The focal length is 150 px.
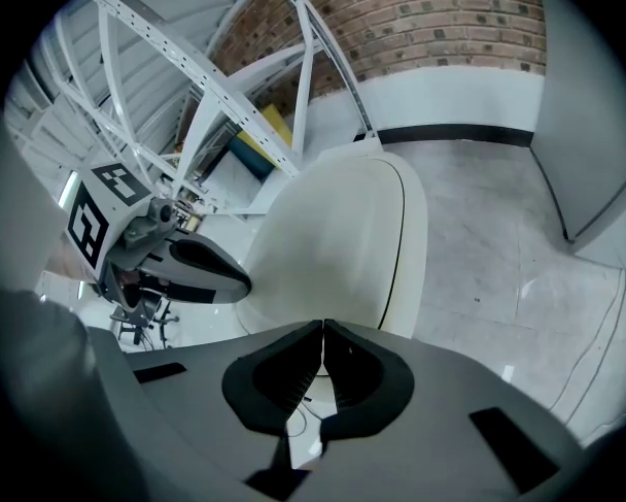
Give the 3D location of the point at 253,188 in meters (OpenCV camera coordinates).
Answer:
(-0.335, -0.351, 0.808)

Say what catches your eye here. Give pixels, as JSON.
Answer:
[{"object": "brick wall", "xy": [449, 30]}, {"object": "lid", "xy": [336, 242]}]

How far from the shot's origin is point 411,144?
2.084ft

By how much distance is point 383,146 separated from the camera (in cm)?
74.0

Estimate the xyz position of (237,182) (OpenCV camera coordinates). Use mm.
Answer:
(-396, -349, 724)

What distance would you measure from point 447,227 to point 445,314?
0.967 ft

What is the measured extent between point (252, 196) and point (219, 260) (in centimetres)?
78.3

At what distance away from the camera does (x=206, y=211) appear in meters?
1.636

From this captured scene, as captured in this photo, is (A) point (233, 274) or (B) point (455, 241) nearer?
(A) point (233, 274)

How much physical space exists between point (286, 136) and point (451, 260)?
86.3cm

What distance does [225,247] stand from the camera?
52.68 inches

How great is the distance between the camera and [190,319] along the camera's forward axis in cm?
111.7

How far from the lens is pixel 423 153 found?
1.893 feet

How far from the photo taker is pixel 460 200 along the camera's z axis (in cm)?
42.3

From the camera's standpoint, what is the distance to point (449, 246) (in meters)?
0.407

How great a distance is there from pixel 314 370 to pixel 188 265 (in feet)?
0.434

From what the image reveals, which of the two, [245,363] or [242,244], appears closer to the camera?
[245,363]
